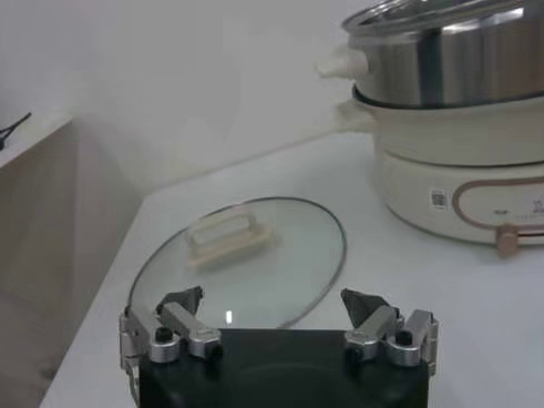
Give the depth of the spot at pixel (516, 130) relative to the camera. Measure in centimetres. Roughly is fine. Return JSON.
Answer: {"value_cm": 29}
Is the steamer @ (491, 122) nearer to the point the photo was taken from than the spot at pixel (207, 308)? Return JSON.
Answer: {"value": true}
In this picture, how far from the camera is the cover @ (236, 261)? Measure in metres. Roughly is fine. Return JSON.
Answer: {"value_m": 0.45}
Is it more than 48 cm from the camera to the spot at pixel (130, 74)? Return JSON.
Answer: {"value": true}
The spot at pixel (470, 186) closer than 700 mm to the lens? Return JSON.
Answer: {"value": true}
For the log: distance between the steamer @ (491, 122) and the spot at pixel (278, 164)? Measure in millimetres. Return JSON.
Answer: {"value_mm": 412}
